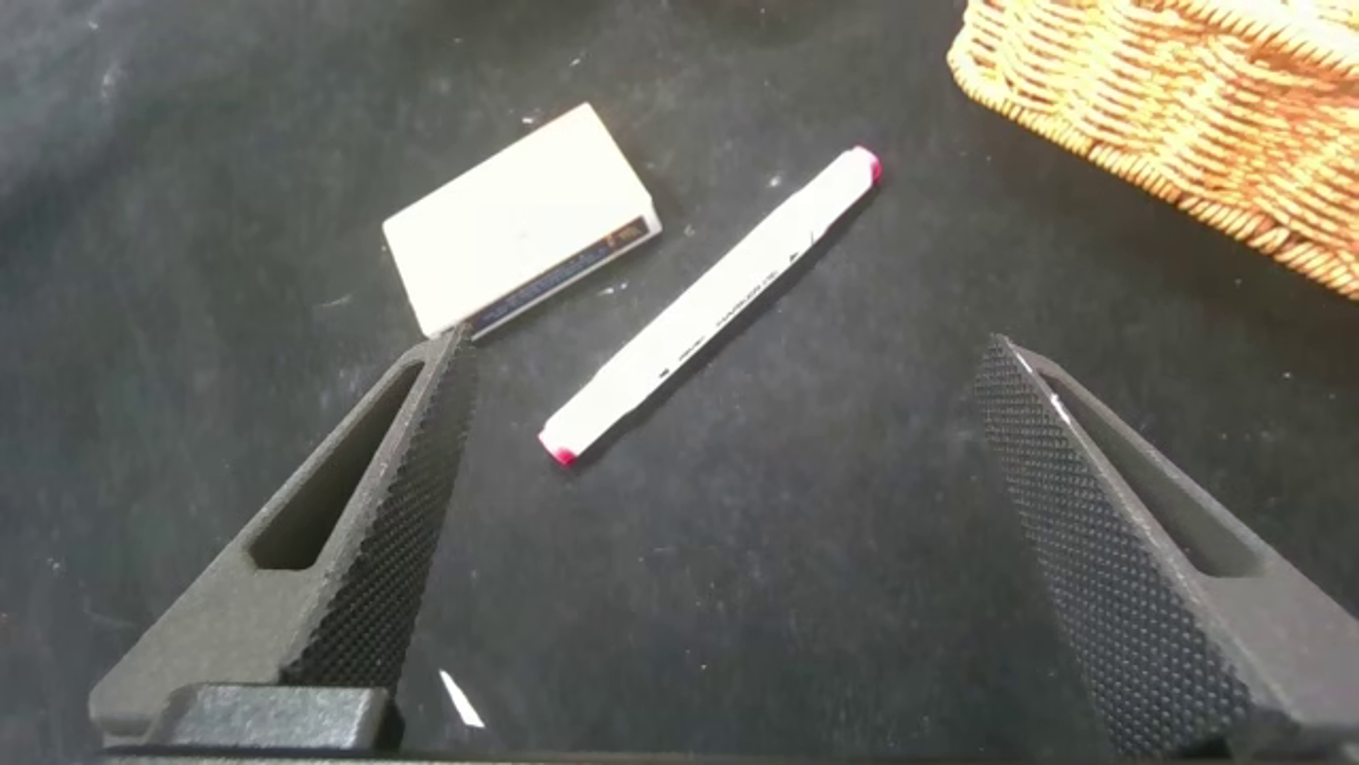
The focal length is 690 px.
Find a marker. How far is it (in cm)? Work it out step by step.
Pixel: (795, 226)
Endpoints: (549, 451), (871, 156)
Apparent span = sqrt((871 - 549)^2 + (451 - 156)^2) = 437 px
Real span ≈ 15.0 cm
Distance from the camera = focal length * real span / apparent span = 690 * 15.0 / 437 = 23.7 cm
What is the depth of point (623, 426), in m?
0.234
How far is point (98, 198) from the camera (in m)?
0.356
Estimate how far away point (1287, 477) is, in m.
0.182
